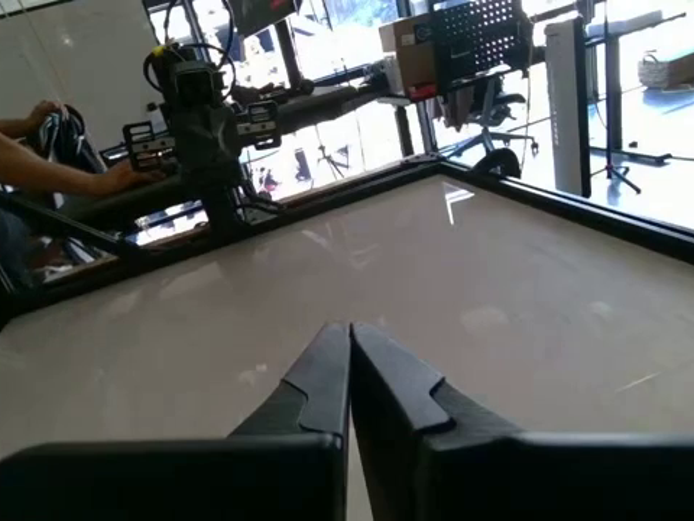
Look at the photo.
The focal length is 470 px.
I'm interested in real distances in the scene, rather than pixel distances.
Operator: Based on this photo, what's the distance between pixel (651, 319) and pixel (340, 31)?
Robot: 344.7 centimeters
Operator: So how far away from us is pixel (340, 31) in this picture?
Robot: 335.1 centimeters
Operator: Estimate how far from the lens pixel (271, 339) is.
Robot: 45.0 centimeters
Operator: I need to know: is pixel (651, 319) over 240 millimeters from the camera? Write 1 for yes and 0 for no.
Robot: 1
